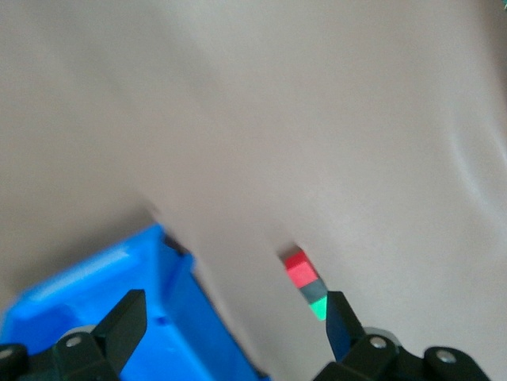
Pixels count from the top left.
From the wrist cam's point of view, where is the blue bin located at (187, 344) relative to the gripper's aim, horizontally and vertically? left: 64 mm, down: 115 mm
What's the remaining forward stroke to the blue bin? approximately 157 mm
